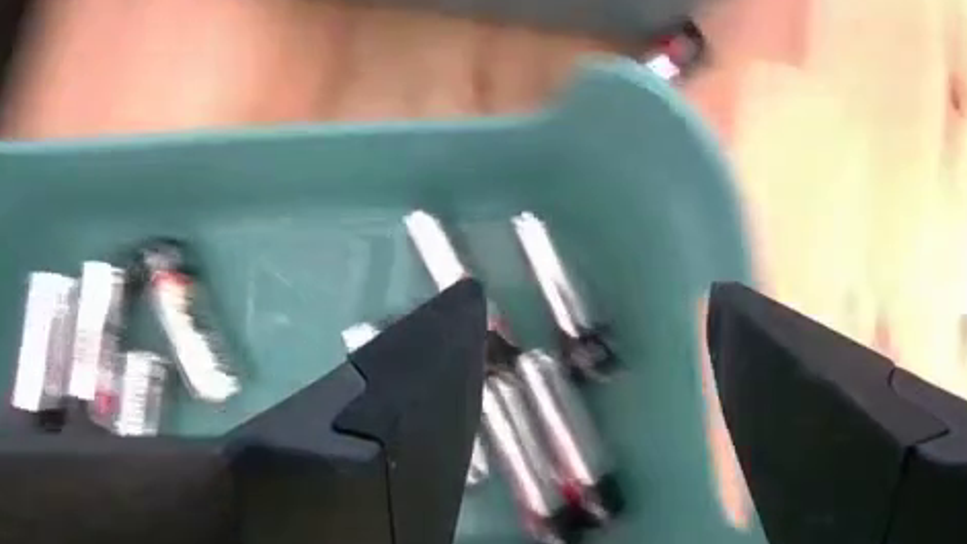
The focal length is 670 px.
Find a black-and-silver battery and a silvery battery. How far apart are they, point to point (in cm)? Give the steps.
Black-and-silver battery: pixel (590, 358), depth ≈ 18.7 cm
Silvery battery: pixel (48, 317), depth ≈ 18.2 cm
Gap across the image ≈ 15.0 cm
Depth gap = 18.7 - 18.2 = 0.5 cm
Total distance = √(gap across the image² + depth gap²) = √(15.0² + 0.5²) = 15.0 cm
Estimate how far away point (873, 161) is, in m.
0.21
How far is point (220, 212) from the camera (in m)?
0.20
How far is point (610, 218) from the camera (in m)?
0.18
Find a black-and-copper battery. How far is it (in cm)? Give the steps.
Location: (198, 347)
Edges: (152, 240), (219, 401)
Size in pixels = √((219 - 152)² + (401 - 240)²) = 174 px
True size ≈ 5.1 cm
Depth = focal length · true size / size in pixels = 670 · 5.1 / 174 = 19.6 cm
